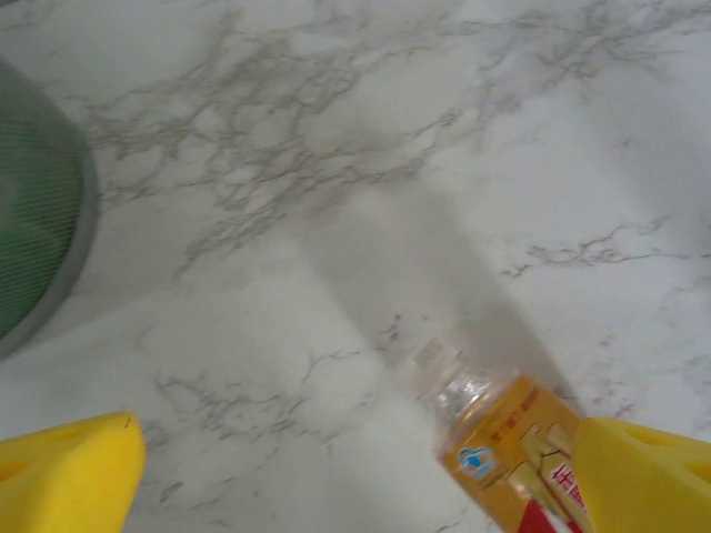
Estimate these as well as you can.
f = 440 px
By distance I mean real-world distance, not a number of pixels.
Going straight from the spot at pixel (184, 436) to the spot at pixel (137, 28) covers thirty centimetres.
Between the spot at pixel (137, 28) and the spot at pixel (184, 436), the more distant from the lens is the spot at pixel (137, 28).
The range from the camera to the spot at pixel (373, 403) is twenty-four centimetres.
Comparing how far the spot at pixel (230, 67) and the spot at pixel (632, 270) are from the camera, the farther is the spot at pixel (230, 67).
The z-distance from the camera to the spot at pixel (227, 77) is thirty centimetres.
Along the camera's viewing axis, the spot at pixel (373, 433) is twenty-three centimetres out.
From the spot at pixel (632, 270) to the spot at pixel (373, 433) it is seventeen centimetres.
